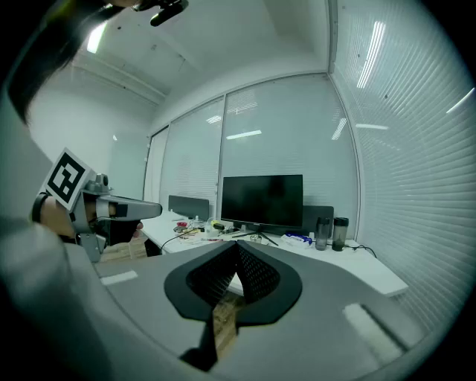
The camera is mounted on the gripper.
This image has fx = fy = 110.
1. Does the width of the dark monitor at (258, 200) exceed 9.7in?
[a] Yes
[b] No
a
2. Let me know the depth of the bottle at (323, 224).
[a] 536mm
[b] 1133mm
a
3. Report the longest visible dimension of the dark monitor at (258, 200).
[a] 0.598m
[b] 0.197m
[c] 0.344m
a
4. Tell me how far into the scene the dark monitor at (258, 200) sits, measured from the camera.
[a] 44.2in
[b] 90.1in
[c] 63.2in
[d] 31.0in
d
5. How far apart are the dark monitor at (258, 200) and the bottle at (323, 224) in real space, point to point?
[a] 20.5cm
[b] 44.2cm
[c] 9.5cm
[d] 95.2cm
b
